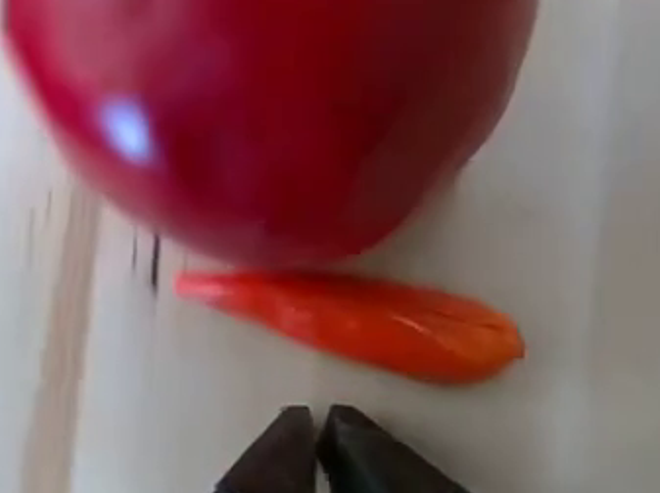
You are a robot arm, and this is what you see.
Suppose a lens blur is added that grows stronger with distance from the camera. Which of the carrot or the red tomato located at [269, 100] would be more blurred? The carrot.
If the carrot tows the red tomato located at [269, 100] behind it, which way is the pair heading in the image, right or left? Right.
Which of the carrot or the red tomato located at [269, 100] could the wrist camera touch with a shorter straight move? The red tomato.
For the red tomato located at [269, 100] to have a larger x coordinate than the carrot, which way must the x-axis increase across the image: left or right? Left.
